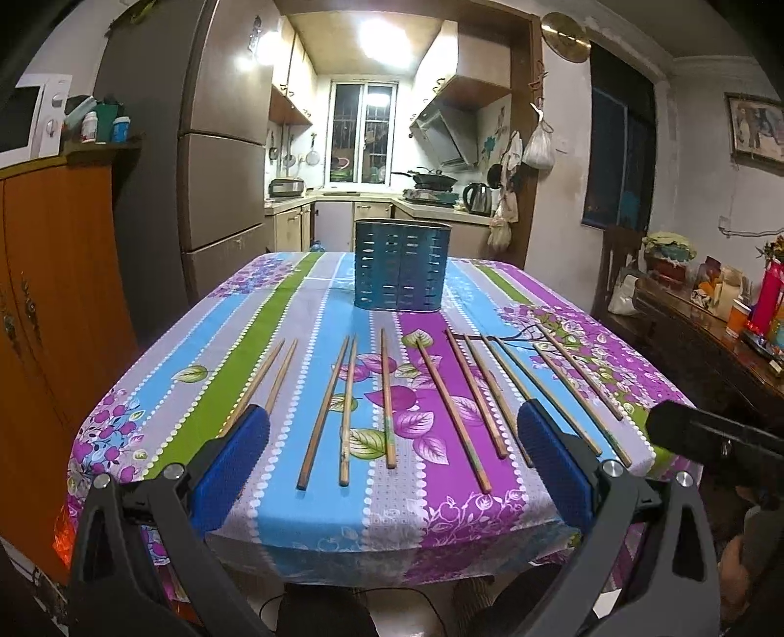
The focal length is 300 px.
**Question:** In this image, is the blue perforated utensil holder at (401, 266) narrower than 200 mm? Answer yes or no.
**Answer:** Yes.

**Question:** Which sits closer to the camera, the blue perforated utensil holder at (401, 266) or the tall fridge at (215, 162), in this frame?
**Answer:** The blue perforated utensil holder.

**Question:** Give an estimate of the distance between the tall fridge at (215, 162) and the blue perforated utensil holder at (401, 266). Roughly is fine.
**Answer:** Approx. 73 cm.

